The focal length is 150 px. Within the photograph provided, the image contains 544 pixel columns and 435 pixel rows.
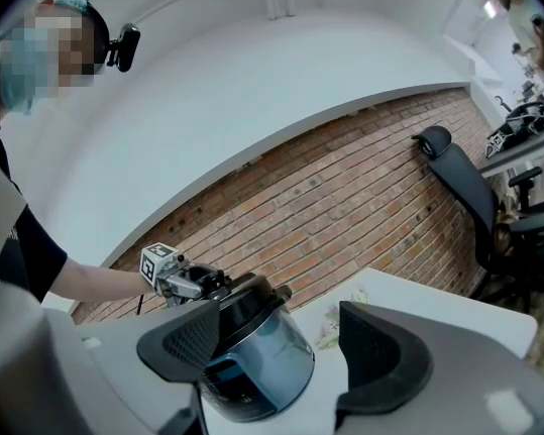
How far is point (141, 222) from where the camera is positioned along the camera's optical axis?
592mm

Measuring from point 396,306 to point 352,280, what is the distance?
0.300m

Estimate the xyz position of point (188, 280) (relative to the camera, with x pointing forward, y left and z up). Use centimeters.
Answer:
(28.6, 17.9, -13.1)

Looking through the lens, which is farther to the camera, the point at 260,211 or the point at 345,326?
the point at 260,211

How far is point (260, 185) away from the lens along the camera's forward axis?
2.282 feet

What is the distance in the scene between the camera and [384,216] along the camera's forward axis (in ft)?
1.971

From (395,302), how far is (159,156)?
104.4 centimetres

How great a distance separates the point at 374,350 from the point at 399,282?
0.449m

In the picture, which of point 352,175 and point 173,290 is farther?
point 352,175

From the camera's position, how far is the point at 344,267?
23.18 inches

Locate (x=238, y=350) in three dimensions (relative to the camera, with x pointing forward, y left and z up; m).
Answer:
(0.172, 0.049, -0.191)

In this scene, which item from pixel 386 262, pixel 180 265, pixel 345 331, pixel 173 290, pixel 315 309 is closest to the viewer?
pixel 345 331

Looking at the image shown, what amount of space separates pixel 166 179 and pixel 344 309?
2.536 feet

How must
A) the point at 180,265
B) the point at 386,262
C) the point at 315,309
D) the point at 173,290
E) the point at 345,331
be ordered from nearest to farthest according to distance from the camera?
the point at 345,331 < the point at 173,290 < the point at 180,265 < the point at 315,309 < the point at 386,262

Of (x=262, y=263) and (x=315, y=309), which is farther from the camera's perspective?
(x=262, y=263)

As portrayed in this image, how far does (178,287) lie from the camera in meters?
0.269

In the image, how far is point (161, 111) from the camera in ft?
2.289

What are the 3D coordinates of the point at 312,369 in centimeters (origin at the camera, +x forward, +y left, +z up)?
(20.9, -7.8, -29.4)

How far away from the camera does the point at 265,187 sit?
2.268 ft

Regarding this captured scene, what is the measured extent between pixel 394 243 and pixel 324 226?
0.343m

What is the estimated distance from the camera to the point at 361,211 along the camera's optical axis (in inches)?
24.35

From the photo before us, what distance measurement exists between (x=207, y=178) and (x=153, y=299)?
745 mm

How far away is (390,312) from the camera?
0.056 m
